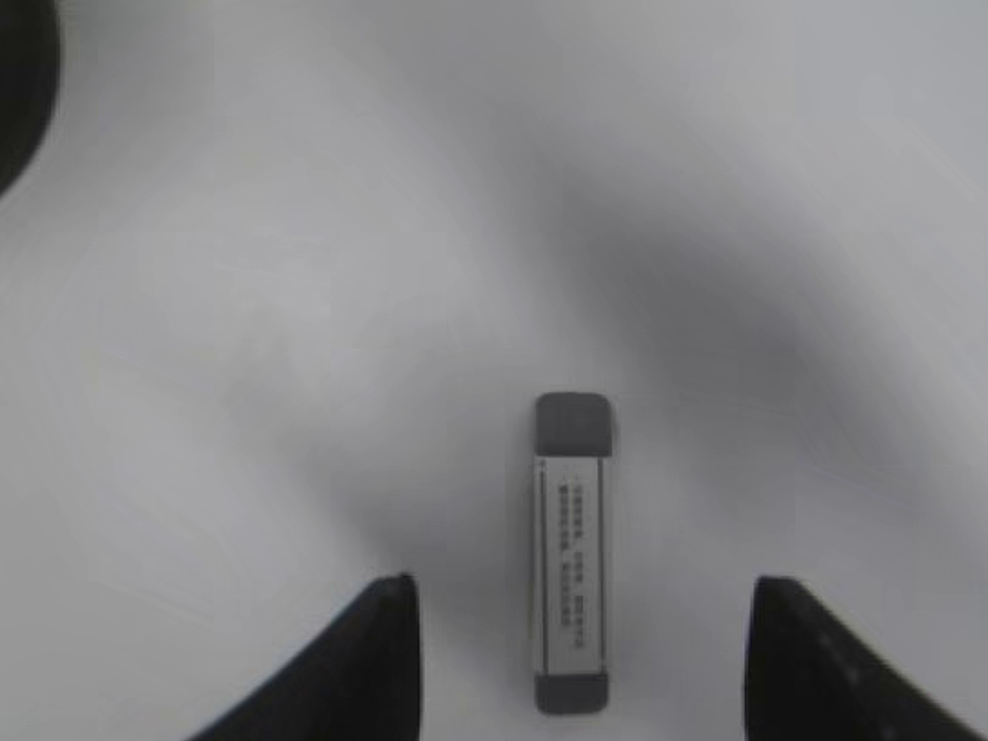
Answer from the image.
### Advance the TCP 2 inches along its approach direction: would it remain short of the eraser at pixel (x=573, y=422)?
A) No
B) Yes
B

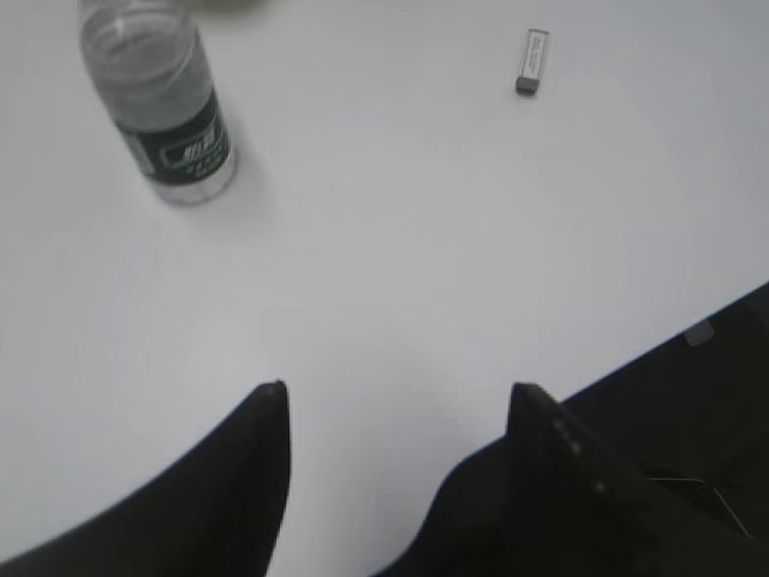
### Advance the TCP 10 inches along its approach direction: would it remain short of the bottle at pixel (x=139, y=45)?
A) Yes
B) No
B

